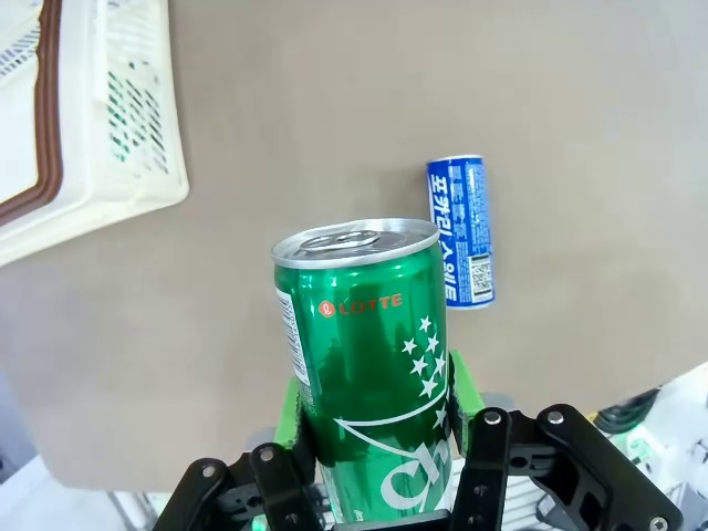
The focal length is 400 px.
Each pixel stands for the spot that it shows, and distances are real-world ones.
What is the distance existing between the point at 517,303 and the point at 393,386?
322 mm

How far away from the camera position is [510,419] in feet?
0.324

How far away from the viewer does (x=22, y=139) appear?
16.9 centimetres

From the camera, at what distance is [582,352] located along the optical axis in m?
0.395

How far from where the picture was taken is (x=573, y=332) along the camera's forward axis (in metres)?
0.391

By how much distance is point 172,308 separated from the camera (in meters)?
0.393

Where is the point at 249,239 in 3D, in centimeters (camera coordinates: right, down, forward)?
(-10.2, -3.3, 38.1)

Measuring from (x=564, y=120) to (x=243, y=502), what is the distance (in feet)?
1.392

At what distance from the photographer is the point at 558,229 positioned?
375mm

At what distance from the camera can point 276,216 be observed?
1.239ft

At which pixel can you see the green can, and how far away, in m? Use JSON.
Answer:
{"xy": [367, 376], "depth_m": 0.105}

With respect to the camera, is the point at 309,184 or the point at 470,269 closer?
the point at 470,269

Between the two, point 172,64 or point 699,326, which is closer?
point 172,64

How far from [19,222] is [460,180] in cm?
33.8

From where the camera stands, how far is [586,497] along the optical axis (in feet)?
0.250

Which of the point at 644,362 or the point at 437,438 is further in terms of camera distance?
the point at 644,362

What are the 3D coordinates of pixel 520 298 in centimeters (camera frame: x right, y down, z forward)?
(17.0, 2.6, 38.6)

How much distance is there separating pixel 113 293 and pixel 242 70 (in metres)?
0.277
